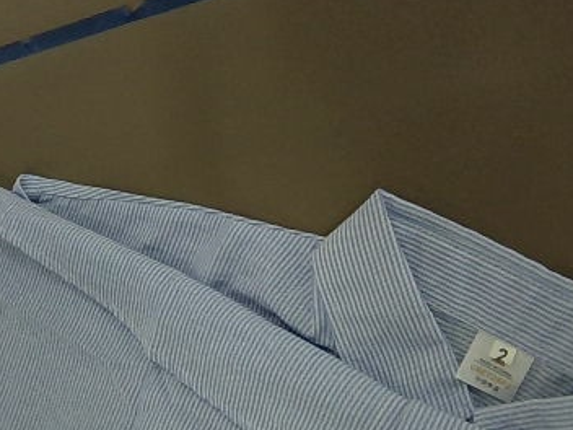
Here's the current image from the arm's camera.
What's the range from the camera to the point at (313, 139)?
Approximately 36.5 cm.
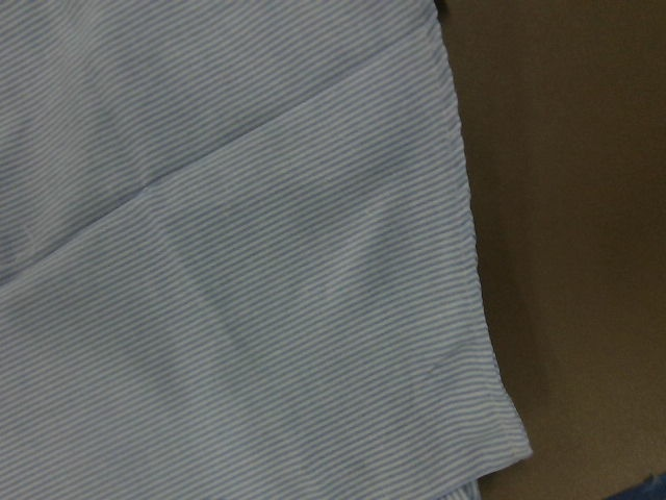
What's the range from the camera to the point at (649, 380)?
Approximately 18.2 cm.
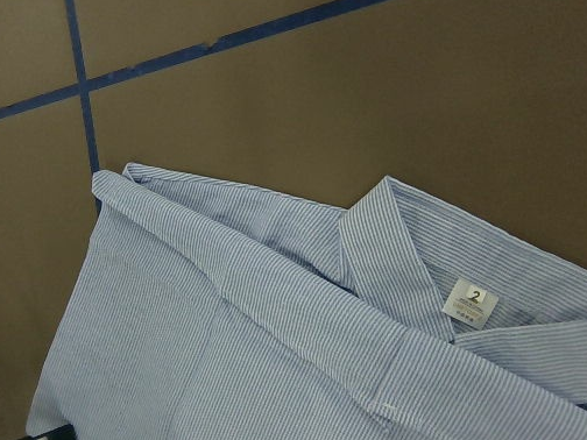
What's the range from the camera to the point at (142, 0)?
Approximately 41.6 cm.
